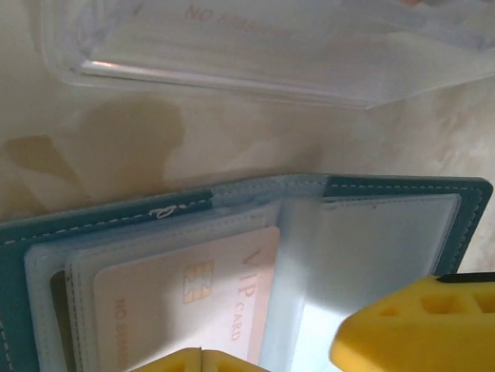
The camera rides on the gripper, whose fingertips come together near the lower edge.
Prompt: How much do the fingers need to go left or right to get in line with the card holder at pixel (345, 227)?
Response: Right 5.1 centimeters

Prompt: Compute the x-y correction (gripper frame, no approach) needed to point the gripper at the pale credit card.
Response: Left 0.1 centimeters and up 1.3 centimeters

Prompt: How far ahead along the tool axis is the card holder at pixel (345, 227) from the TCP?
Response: ~5.1 centimeters

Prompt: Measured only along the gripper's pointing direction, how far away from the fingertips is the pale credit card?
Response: ~1.3 centimeters

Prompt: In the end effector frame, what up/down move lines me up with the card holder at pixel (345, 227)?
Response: Up 1.5 centimeters

